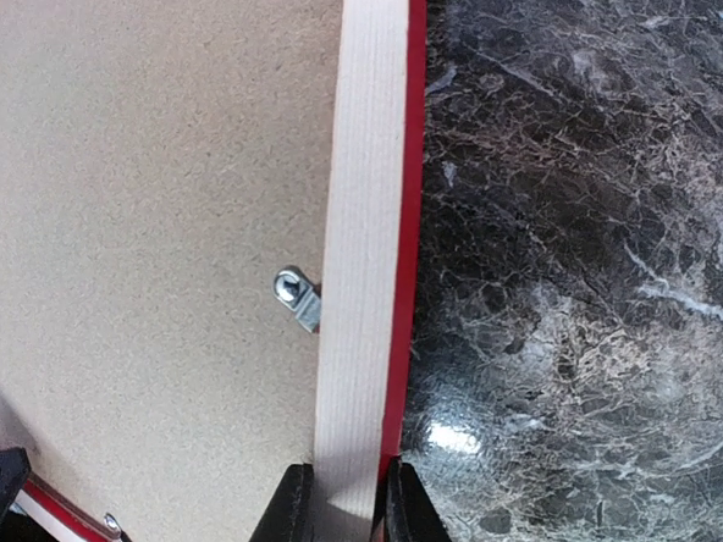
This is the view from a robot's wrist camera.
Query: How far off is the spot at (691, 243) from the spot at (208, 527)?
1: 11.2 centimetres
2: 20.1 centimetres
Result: 2
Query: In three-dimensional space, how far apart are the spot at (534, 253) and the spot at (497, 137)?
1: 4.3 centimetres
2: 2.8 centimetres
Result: 1
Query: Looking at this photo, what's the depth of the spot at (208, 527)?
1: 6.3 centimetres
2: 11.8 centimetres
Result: 2
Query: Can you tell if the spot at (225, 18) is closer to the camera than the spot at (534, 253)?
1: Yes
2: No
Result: 1
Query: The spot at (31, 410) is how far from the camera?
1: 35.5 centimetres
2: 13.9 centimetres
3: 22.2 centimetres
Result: 2
